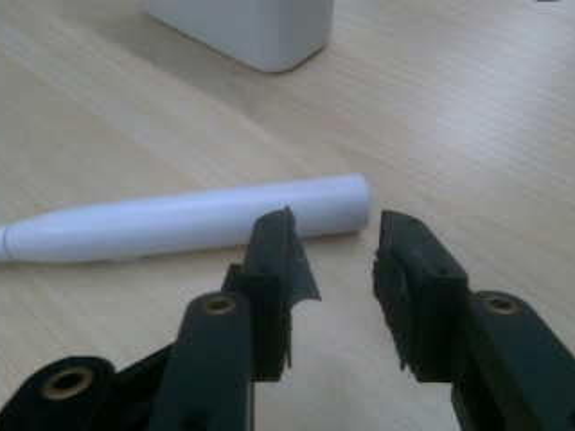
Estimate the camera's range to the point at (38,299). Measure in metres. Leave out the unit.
0.17
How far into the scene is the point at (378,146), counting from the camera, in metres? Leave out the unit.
0.22
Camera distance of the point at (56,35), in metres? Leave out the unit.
0.28
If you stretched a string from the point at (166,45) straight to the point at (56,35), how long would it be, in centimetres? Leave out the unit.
8
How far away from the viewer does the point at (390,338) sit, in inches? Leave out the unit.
6
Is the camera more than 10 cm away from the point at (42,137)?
yes
